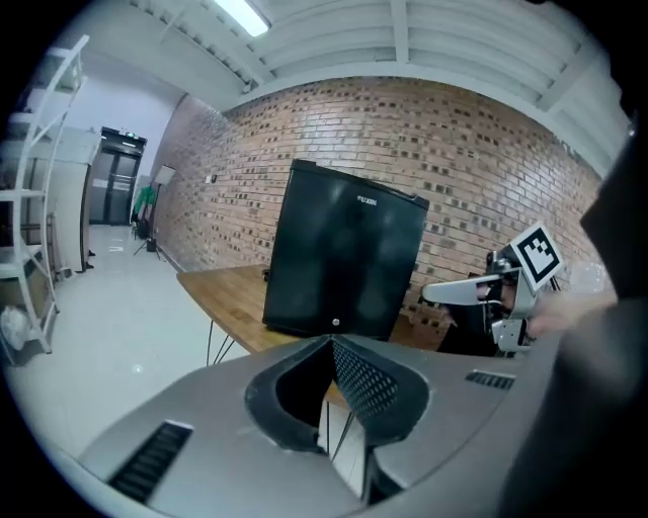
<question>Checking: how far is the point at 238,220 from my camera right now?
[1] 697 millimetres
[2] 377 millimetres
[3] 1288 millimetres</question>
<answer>3</answer>
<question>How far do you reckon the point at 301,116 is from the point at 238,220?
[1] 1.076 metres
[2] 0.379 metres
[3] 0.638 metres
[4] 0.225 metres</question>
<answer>1</answer>
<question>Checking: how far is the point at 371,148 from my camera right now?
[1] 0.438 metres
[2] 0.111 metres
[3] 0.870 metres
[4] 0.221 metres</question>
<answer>3</answer>
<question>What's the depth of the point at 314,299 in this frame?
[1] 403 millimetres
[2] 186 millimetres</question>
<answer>1</answer>
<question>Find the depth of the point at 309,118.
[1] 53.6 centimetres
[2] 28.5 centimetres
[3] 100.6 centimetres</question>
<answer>3</answer>
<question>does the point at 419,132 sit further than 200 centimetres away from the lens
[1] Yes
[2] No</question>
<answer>2</answer>
